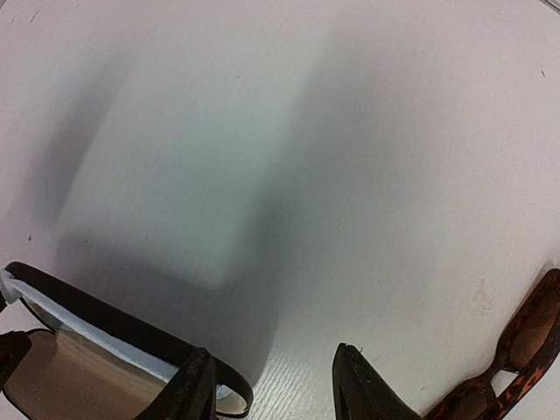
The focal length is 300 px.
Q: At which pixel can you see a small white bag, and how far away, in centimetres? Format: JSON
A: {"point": null, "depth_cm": null}
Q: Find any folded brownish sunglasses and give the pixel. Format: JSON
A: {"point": [516, 359]}
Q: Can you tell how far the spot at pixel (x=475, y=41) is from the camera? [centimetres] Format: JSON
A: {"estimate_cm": 15.2}
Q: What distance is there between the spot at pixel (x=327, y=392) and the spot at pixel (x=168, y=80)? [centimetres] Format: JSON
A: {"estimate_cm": 20.6}
